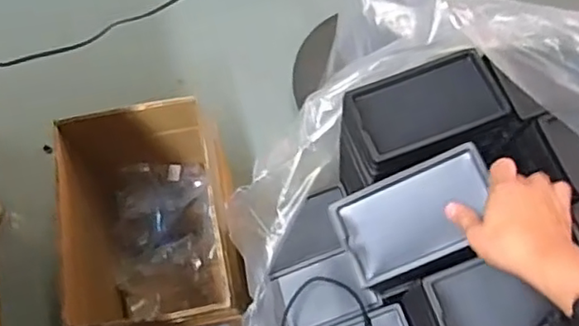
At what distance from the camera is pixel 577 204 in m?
0.620

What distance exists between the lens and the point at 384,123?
672 mm

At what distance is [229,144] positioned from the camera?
1281 mm

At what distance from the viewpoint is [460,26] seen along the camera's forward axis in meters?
0.677

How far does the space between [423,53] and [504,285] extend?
0.892 feet

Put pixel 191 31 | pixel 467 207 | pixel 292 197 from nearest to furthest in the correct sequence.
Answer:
1. pixel 467 207
2. pixel 292 197
3. pixel 191 31

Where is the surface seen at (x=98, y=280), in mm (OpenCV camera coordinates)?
(-303, 185, 962)

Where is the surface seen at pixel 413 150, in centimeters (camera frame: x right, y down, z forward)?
(13.5, -1.4, 66.0)

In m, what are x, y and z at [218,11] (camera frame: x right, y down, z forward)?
(-0.147, -0.315, 1.254)

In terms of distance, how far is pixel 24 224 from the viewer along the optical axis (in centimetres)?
112.9

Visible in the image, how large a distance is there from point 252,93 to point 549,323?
2.879 ft

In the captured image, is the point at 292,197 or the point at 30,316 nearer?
the point at 292,197

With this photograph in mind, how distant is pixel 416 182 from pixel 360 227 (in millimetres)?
74

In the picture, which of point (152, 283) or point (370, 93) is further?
point (152, 283)

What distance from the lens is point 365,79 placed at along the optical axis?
73.1 centimetres

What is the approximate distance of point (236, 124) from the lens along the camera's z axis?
1289 mm

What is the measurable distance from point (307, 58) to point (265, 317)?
568 mm

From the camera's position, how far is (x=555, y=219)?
543mm

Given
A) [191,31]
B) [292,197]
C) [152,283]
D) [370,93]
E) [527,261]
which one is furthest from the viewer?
[191,31]

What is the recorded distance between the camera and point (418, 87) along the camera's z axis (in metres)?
0.683

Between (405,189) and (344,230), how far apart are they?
0.247 feet

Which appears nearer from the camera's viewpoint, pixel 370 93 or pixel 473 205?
pixel 473 205

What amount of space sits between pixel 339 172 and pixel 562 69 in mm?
345
